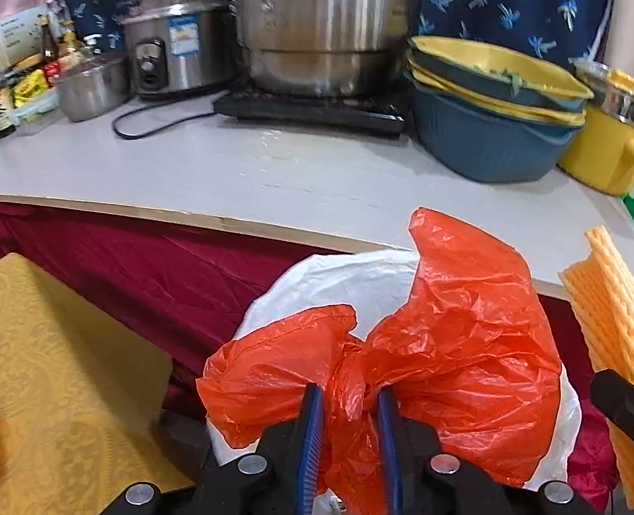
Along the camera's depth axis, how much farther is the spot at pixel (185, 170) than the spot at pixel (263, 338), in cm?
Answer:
About 30.0 cm.
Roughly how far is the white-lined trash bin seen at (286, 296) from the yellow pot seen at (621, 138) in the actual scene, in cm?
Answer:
About 46.8 cm.
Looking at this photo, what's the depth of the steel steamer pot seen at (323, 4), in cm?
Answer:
About 37.9 cm.
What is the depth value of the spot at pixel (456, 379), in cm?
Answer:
About 10.5 cm.
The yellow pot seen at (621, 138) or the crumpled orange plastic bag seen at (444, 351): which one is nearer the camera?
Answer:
The crumpled orange plastic bag.
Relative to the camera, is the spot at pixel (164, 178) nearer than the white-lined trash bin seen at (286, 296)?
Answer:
Nope.
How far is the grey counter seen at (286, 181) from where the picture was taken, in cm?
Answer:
About 39.8 cm.
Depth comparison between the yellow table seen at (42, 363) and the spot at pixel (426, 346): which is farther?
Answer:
The yellow table seen at (42, 363).
